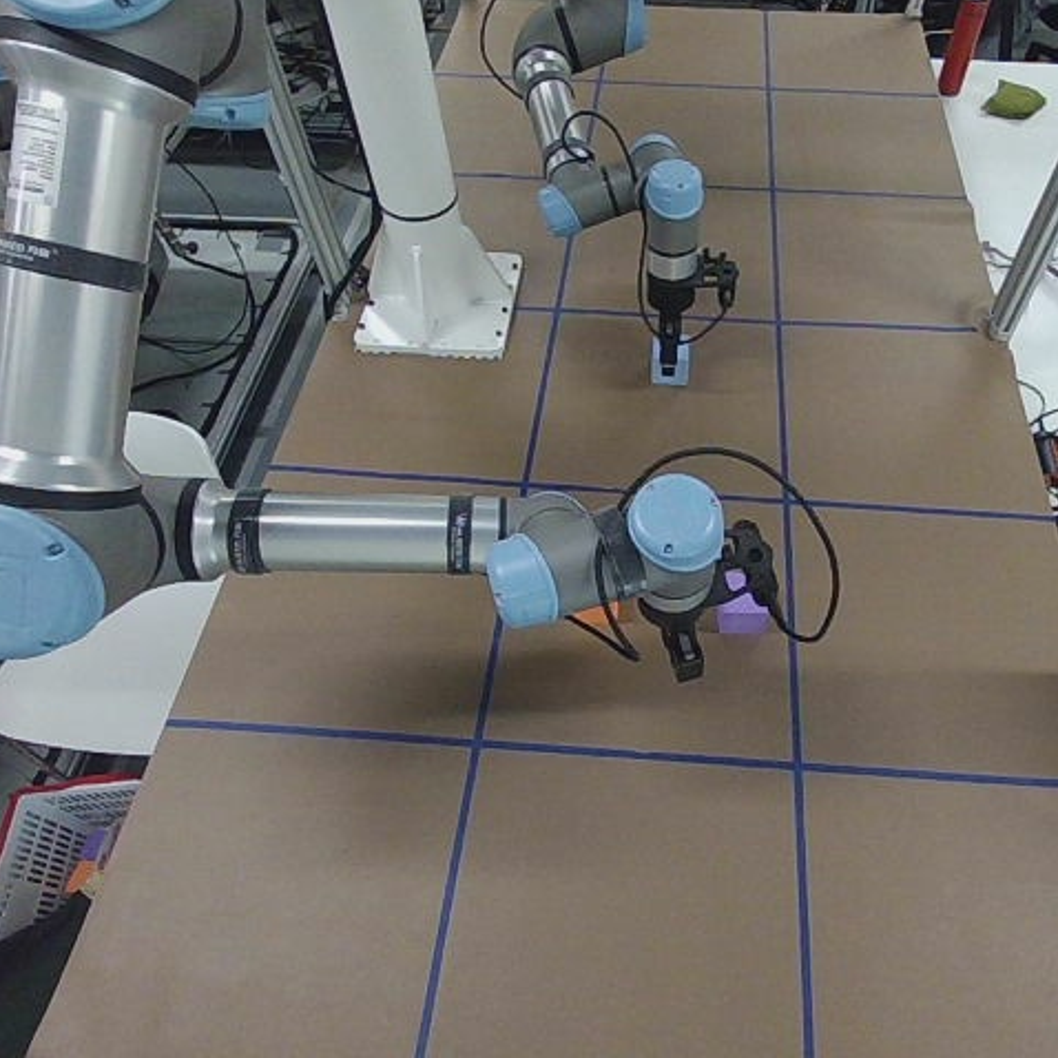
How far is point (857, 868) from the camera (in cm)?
93.6
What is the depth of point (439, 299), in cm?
139.2
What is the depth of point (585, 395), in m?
1.356
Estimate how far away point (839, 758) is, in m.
1.010
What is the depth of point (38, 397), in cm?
55.6
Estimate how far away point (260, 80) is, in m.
0.677
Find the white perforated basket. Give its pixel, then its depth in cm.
(56, 835), 165.7 cm
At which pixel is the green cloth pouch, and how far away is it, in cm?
(1010, 100), 204.1 cm
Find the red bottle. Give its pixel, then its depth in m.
(966, 36), 1.983 m
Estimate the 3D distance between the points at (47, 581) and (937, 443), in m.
1.166
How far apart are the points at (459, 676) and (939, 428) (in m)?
0.840
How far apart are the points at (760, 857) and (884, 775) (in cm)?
18.5
